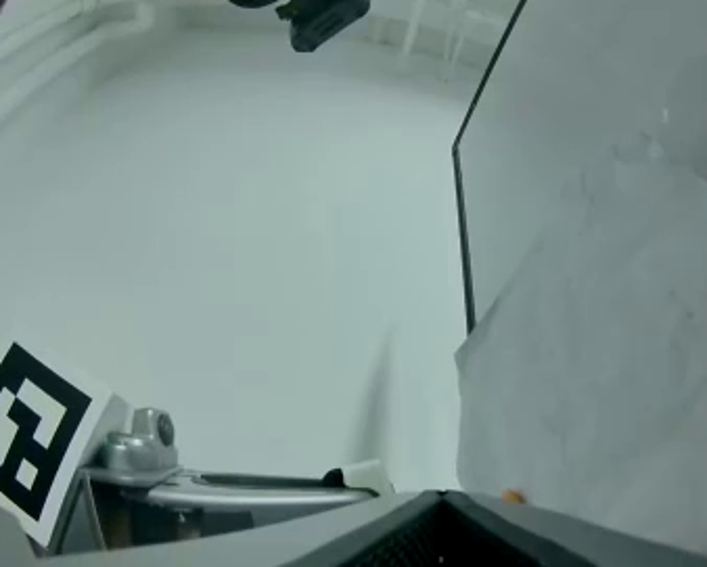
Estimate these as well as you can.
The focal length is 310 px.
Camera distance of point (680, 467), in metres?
I'd say 0.064 metres.
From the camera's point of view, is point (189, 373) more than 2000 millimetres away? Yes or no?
No
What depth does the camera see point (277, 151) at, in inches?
42.6 inches or so.
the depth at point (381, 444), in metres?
Looks like 0.574 metres.
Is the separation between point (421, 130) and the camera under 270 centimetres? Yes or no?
Yes
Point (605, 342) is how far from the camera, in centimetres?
About 12.1 centimetres.
